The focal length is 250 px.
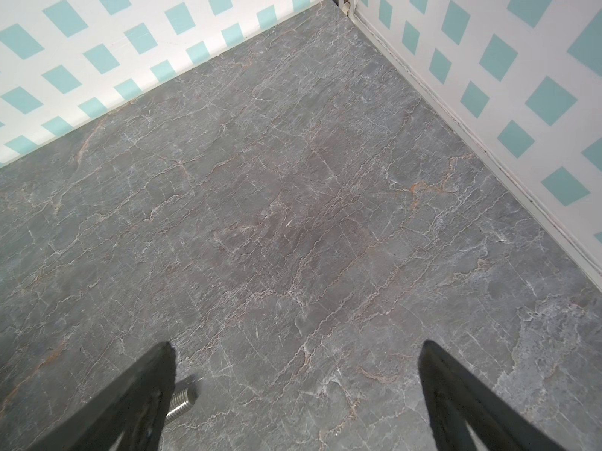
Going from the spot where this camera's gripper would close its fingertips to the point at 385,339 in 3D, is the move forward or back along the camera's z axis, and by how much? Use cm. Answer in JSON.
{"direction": "forward", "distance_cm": 11.7}

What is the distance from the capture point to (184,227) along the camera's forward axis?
10.80 inches

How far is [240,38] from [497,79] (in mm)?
356

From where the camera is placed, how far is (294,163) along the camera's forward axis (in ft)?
0.92

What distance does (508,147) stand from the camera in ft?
0.90

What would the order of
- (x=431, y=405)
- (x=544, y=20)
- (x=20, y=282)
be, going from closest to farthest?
(x=431, y=405)
(x=544, y=20)
(x=20, y=282)

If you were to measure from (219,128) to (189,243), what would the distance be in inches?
5.54

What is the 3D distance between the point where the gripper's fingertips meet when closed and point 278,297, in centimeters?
14.2

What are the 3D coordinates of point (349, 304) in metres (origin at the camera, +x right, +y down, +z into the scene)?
(0.042, 0.064, 0.225)

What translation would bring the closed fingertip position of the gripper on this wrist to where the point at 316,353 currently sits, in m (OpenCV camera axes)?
(0.016, 0.053, 0.121)

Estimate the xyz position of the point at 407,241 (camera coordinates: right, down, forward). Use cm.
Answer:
(9.8, 1.4, 23.6)

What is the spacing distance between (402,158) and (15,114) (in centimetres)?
52.1

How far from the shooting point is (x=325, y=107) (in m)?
0.30

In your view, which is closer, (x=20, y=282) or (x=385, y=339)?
(x=385, y=339)

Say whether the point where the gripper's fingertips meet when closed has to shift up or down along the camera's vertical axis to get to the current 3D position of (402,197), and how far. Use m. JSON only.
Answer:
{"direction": "up", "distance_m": 0.073}

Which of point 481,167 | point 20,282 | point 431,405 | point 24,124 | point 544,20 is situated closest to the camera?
point 431,405

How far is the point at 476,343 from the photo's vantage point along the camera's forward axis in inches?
8.00

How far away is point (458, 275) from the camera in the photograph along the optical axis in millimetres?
220

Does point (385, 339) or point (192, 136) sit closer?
point (385, 339)

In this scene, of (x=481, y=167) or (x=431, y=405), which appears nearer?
(x=431, y=405)

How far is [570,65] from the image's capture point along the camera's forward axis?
19.3cm

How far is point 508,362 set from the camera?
0.20 metres

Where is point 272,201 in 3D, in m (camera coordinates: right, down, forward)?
(-0.031, -0.024, 0.269)

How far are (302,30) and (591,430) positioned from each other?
46.7cm

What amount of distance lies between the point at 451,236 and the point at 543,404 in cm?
12.3

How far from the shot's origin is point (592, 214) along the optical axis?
23.2cm

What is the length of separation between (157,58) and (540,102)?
469 mm
